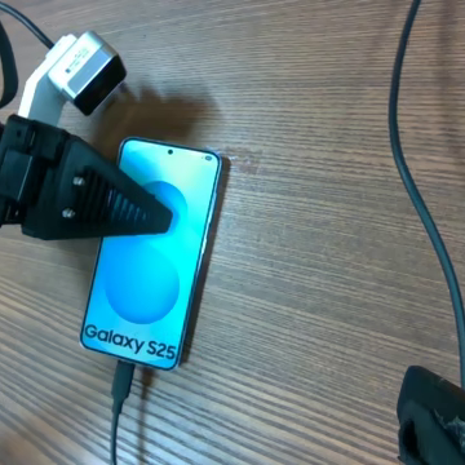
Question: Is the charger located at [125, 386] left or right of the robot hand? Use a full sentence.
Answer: Compared with the jaws, the charger located at [125, 386] is off to the left.

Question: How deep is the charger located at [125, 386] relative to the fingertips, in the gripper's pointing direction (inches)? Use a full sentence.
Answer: For the fingertips to be even with the charger located at [125, 386], the arm must advance 5.6 inches.

